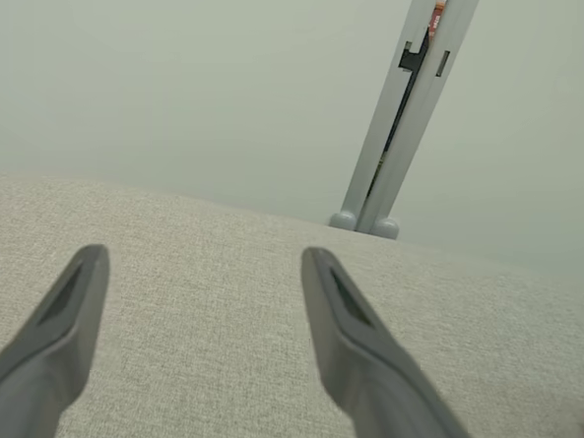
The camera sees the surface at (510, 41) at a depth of 70.9 cm.
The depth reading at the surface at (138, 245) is 34.0 cm.
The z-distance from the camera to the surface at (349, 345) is 8.2 cm.
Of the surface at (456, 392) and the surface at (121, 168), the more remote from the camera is the surface at (121, 168).
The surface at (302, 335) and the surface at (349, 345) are 22.2 cm apart.
